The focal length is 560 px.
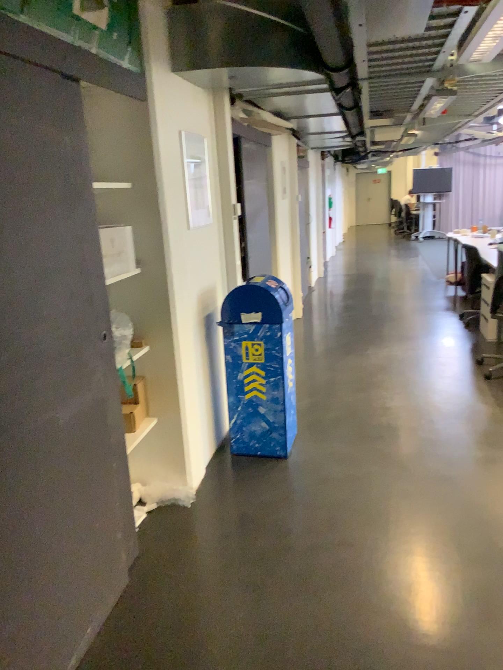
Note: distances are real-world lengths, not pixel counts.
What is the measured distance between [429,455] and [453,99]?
7.74ft

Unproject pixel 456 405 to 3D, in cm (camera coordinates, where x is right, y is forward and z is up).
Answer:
(148, 402, -56)

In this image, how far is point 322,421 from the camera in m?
3.90

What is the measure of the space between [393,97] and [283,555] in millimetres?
2772

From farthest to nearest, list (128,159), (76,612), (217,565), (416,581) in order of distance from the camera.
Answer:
(128,159) > (217,565) > (416,581) > (76,612)

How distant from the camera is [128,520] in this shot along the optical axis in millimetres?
2590

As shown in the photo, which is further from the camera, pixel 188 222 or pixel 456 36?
pixel 188 222

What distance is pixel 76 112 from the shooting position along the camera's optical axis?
1953mm

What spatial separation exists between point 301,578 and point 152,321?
54.7 inches

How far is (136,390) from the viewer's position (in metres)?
2.84

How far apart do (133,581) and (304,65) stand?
2679 mm

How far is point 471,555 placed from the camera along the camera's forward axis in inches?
94.6

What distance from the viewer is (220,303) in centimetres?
324

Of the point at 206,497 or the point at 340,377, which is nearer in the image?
the point at 206,497

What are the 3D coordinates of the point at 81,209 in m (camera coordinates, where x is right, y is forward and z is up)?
(-0.62, 2.04, 0.43)

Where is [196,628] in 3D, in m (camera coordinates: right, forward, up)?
(-0.20, 2.09, -1.13)

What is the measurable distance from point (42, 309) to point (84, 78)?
2.80ft

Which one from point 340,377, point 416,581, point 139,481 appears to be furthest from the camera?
point 340,377

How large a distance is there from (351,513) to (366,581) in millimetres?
508

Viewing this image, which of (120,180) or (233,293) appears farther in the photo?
(233,293)

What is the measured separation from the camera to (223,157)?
3.72m

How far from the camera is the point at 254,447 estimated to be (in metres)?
3.40

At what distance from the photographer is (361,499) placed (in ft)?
9.48
